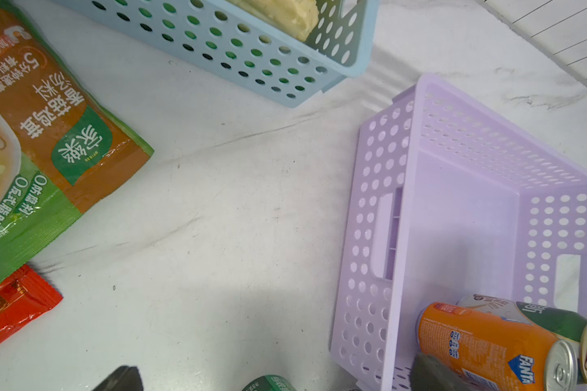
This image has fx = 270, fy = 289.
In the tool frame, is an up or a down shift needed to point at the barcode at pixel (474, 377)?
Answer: down
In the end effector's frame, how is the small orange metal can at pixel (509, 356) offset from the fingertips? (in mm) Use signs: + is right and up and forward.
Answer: +208, -109, +92
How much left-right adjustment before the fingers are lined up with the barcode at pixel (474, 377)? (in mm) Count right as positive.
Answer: +199
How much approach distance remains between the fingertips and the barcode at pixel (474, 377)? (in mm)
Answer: 103
